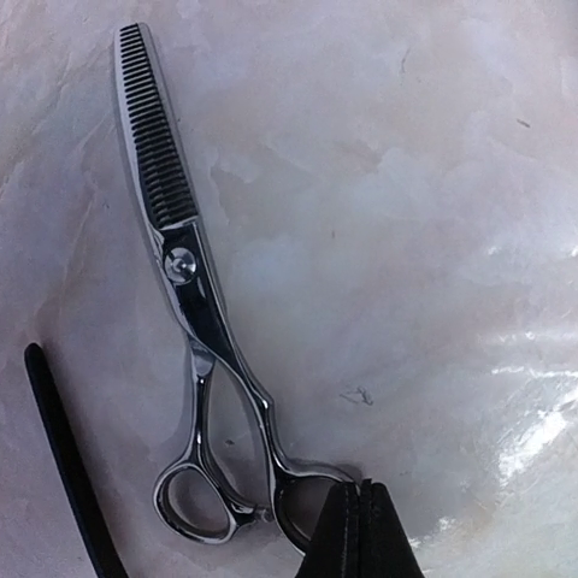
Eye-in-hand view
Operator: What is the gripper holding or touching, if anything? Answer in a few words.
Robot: Possibly a handle loop of the scissors.
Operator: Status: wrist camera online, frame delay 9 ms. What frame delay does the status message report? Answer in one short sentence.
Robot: The reported frame delay is 9 ms.
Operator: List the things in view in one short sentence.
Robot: A pair of silver thinning scissors, a long black object at the left, and black gripper tips at the bottom are seen on or over a pale marbled surface.
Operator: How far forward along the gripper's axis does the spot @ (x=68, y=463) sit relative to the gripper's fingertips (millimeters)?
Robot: 6 mm
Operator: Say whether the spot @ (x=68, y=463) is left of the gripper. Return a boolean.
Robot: true
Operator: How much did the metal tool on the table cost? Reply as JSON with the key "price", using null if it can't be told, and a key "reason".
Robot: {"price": null, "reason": "The photo doesn't show what it cost."}
